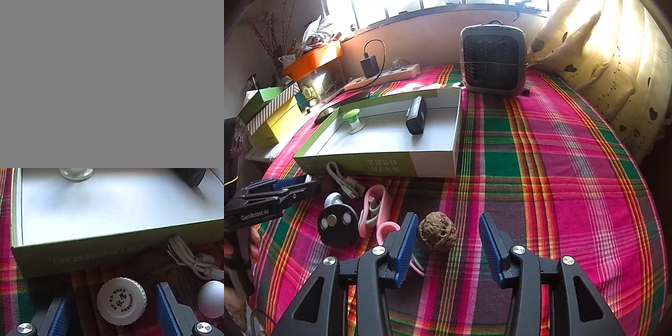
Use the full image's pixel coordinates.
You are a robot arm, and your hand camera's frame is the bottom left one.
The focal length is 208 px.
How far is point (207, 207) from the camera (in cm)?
20.0
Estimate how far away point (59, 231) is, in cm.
15.0
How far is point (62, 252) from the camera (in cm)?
11.1
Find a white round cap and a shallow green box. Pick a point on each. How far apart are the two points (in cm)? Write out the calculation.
White round cap: at (122, 301), depth ≈ 11.0 cm
Shallow green box: at (100, 253), depth ≈ 12.4 cm
Difference in the image plane ≈ 2.8 cm
Depth difference = 12.4 − 11.0 = 1.4 cm
Straight-line distance = √(difference in the image plane² + depth difference²) = √(2.8² + 1.4²) = 3.1 cm
